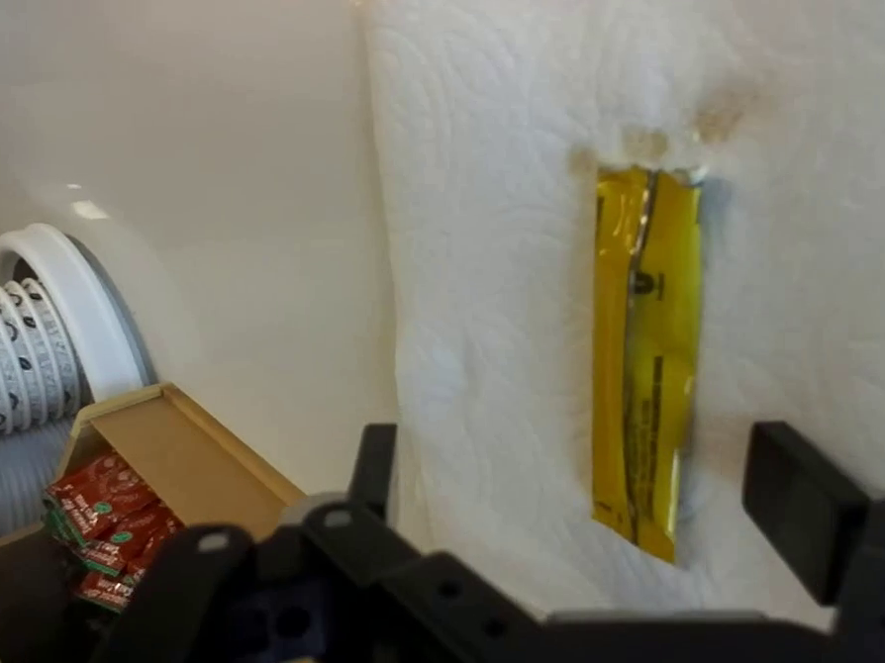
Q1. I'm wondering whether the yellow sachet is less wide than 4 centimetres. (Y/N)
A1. Y

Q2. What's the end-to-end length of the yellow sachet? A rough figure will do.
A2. 9 centimetres

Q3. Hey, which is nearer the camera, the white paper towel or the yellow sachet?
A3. The yellow sachet

